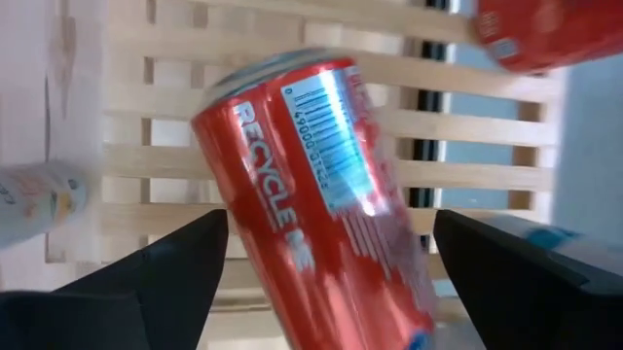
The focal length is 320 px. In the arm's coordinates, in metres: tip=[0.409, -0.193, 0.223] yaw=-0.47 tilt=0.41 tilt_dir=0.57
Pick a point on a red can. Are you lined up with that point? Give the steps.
Red can: at (321, 185)
Going straight down, the gripper lands at: (340, 225)
Gap right in the picture: about -0.011 m
Gap up in the picture: about 0.015 m
Picture right, in the arm's axes = (cos(yaw), sin(yaw)) = (cos(-0.47), sin(-0.47)) = (0.892, -0.453)
Picture up, in the arm's axes = (-sin(yaw), cos(yaw)) = (0.453, 0.892)
Move = gap right * picture right + gap up * picture up = -0.011 * (0.892, -0.453) + 0.015 * (0.453, 0.892) = (-0.003, 0.018) m
Target = tip + move = (0.409, -0.193) + (-0.003, 0.018) = (0.406, -0.175) m
Length of the move = sqrt((-0.003)^2 + 0.018^2) = 0.018 m
Lined up (within 0.02 m)? 0.018 < 0.02, so yes
